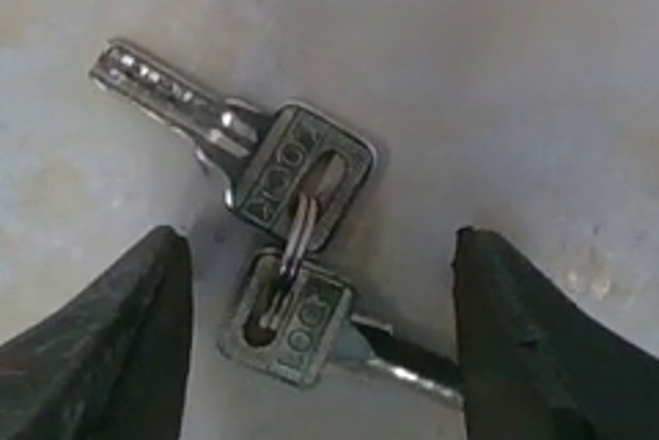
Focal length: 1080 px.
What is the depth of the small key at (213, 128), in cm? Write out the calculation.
True size: about 4.0 cm
Opposite edges: (98, 64), (352, 205)
Size in the image = sqrt((352 - 98)^2 + (205 - 64)^2) = 291 px
Depth = focal length * true size / size in the image = 1080 * 4.0 / 291 = 14.8 cm
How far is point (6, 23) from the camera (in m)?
0.149
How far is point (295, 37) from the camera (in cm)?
15.0
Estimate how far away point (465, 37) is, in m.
0.151
